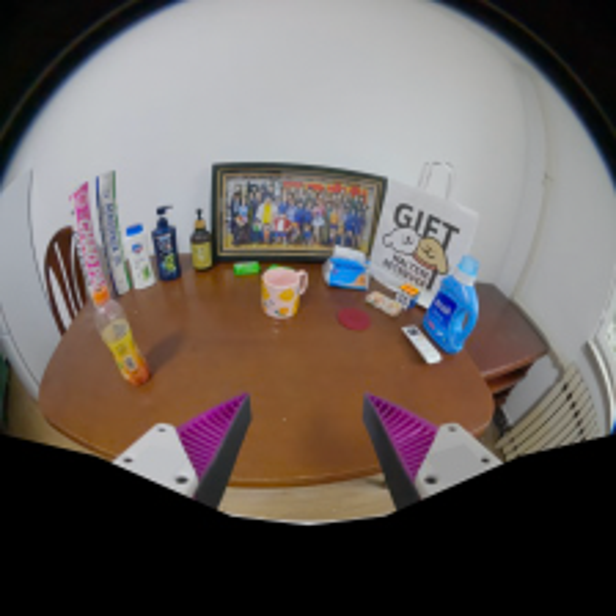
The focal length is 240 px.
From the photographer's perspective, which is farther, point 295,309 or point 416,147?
point 416,147

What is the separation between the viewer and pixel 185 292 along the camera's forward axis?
64.3 centimetres

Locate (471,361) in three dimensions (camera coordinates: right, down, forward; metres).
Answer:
(0.454, 0.154, 0.547)

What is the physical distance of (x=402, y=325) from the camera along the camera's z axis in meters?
0.641

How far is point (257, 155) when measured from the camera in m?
0.699

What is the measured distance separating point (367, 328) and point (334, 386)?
0.213m

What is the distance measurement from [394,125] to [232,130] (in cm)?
60.6

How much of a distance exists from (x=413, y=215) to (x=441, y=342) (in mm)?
378

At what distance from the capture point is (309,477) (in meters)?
0.306

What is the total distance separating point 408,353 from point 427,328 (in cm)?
12.2

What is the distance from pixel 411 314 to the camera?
68.8 centimetres

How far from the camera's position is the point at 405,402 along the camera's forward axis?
1.423 ft

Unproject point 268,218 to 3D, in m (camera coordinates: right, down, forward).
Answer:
(-0.142, -0.302, 0.778)

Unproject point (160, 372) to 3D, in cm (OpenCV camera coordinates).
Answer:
(-30.9, 13.7, 41.6)

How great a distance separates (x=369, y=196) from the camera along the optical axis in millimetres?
807

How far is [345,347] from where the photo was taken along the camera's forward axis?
0.550 meters

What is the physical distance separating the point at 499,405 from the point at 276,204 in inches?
64.85

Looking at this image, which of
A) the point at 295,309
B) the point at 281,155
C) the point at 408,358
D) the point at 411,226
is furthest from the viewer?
the point at 281,155

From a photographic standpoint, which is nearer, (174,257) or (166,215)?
(174,257)

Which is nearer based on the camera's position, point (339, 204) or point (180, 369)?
point (180, 369)

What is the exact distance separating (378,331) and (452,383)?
24.1 centimetres

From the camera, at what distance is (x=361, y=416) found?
406 mm

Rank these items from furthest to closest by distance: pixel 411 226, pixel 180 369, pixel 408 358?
pixel 411 226 → pixel 408 358 → pixel 180 369
